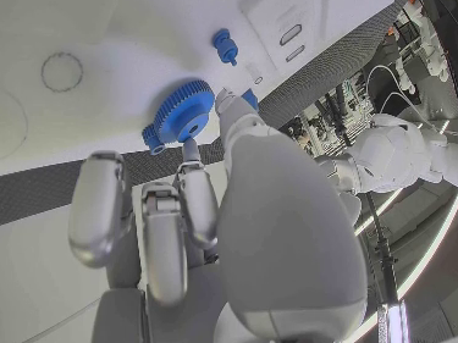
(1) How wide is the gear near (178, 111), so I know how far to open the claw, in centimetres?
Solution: about 4 cm
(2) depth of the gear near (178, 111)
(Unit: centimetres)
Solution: about 14 cm
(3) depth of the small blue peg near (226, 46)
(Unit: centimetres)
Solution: about 10 cm
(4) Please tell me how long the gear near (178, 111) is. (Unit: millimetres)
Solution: about 61 mm
